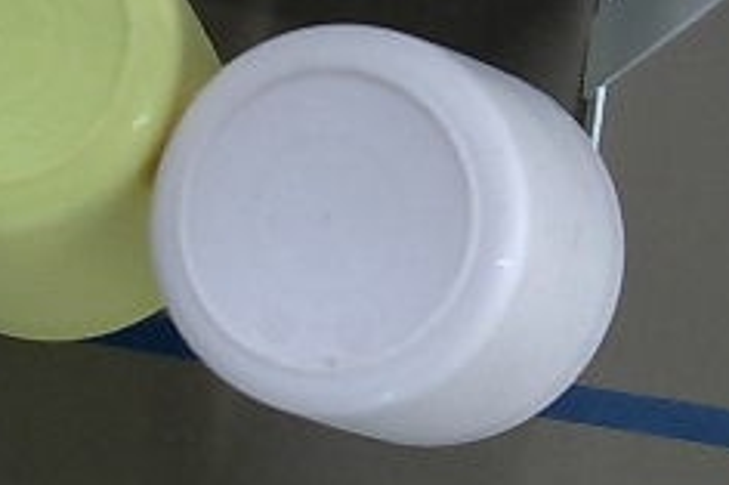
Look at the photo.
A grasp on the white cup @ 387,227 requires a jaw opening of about 0.06 m.
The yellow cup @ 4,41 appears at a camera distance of 0.21 m.
